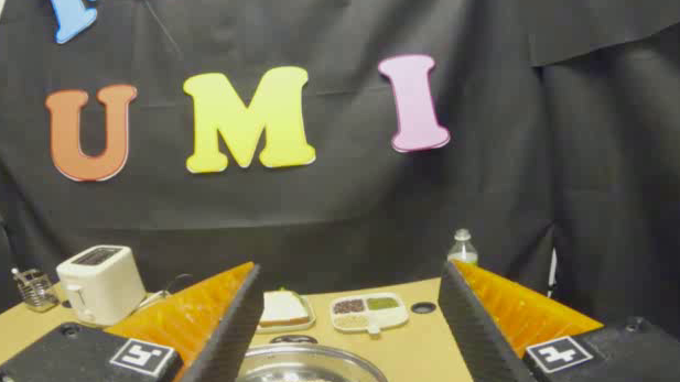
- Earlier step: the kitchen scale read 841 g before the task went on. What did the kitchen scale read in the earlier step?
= The kitchen scale read 841 g.
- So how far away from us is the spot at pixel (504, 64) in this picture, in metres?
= 0.982
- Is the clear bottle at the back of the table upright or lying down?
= Upright
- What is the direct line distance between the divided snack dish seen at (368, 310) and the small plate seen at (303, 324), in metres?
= 0.144
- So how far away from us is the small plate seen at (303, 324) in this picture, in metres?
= 0.710
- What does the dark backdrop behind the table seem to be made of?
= Black fabric
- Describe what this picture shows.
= A gripper with orange and black fingers faces a wooden table holding a white toaster, a sandwich, a divided dish and a bottle, with colorful letters hung on a black backdrop behind it.
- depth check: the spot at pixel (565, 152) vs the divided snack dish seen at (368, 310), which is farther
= spot at pixel (565, 152)
